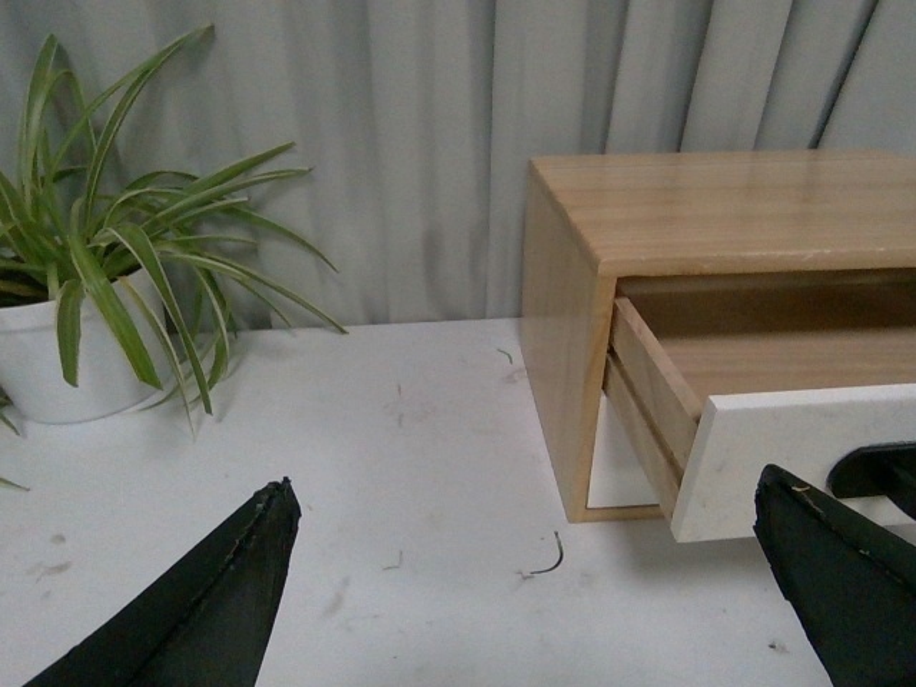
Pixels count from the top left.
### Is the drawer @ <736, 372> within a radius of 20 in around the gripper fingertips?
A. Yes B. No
A. Yes

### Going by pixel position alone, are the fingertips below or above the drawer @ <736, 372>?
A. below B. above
A. below

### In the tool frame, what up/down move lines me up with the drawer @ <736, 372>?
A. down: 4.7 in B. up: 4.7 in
A. down: 4.7 in

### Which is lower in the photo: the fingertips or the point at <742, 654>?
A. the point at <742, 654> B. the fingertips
A. the point at <742, 654>

